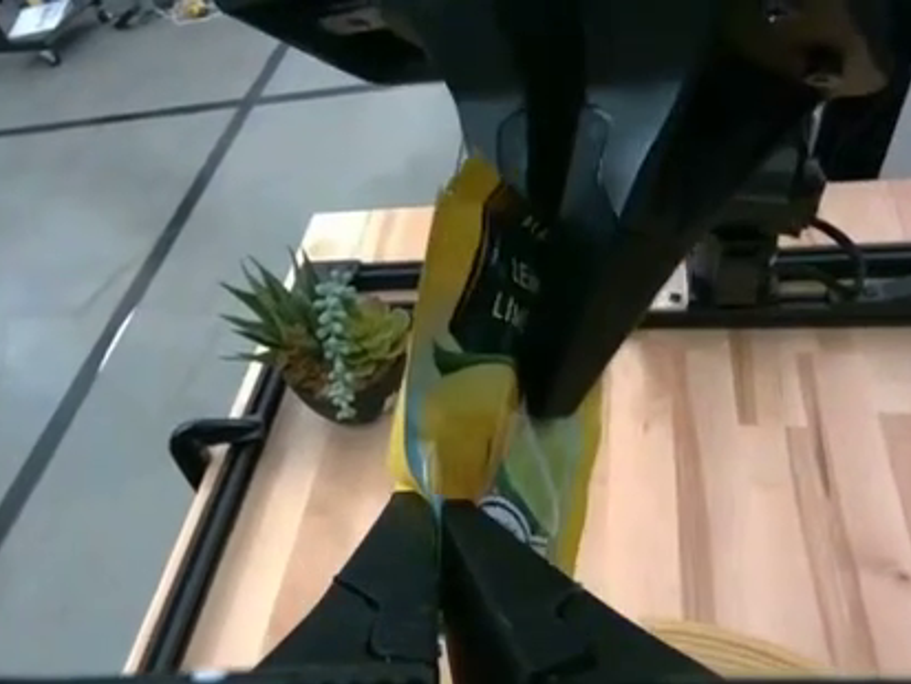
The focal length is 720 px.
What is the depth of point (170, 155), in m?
2.85
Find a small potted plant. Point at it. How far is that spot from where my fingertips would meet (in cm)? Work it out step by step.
Where the fingertips would meet: pixel (445, 529), depth ≈ 11.0 cm
Small potted plant: pixel (325, 332), depth ≈ 52.2 cm
Ahead = object depth - fingertip depth = 52.2 - 11.0 = 41.2 cm
Right of the fingertips ≈ -4.9 cm
Down from the fingertips ≈ -7.1 cm
Distance = √(ahead² + right² + down²) = √(41.2² + (-4.9)² + (-7.1)²) = 42.1 cm
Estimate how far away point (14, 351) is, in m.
2.23
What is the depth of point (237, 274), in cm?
222.5
